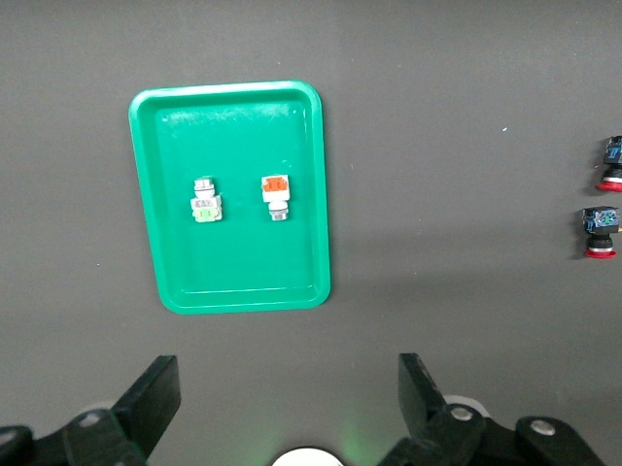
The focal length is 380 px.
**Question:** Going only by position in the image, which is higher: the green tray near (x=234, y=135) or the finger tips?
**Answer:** the green tray near (x=234, y=135)

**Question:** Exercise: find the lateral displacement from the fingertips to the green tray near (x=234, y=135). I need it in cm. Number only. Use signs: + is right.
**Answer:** -10.5

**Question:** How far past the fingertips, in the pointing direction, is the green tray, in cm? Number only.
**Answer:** 39.6

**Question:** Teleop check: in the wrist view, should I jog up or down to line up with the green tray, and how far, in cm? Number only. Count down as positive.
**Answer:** -17.5

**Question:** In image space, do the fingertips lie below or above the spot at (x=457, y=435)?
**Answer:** above

